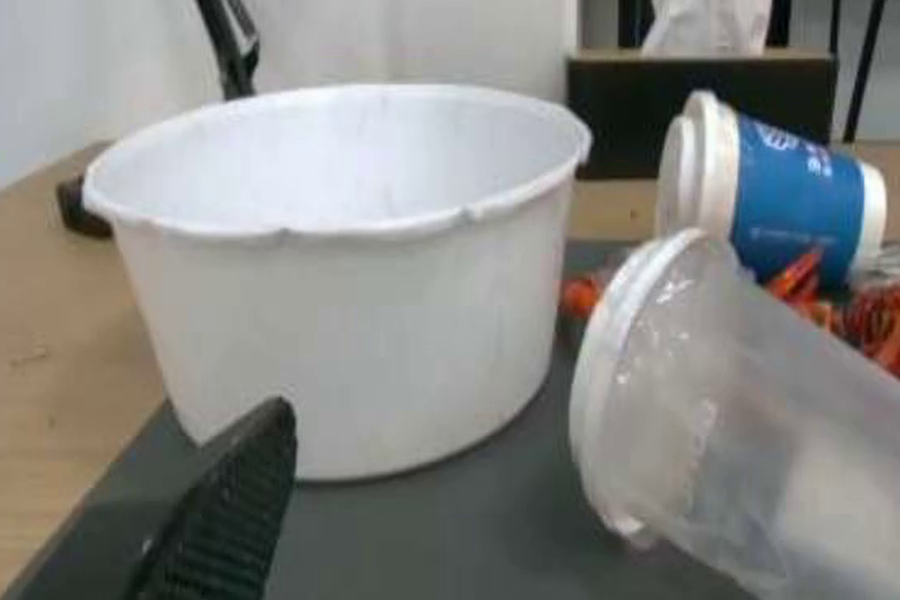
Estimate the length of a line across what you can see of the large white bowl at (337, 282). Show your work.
Actual span ≈ 17.4 cm
Edge pixels: (133, 289), (558, 276)
Span in pixels = √((558 - 133)² + (289 - 276)²) = 425 px
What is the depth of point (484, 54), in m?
0.720
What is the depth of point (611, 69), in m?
0.654
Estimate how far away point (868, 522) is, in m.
0.222
